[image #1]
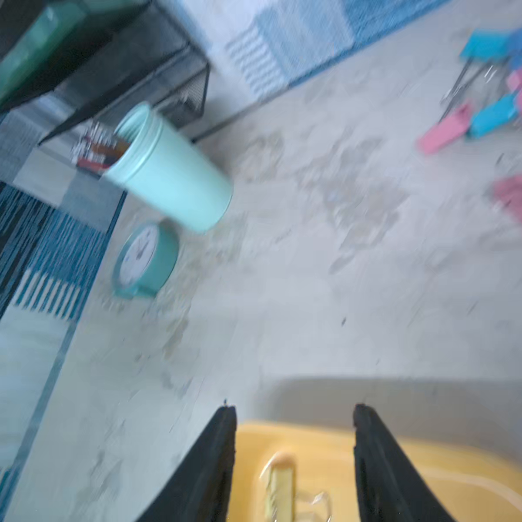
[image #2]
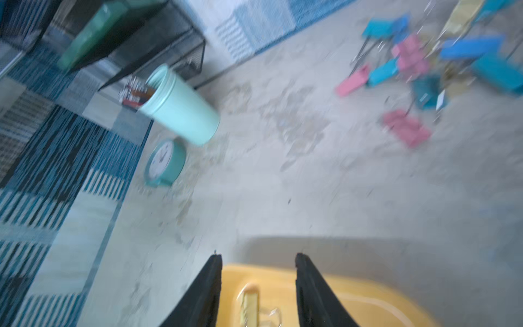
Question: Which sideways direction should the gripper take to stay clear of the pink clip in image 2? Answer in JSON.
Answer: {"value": "left"}

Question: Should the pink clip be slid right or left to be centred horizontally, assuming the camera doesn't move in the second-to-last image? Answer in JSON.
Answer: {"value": "left"}

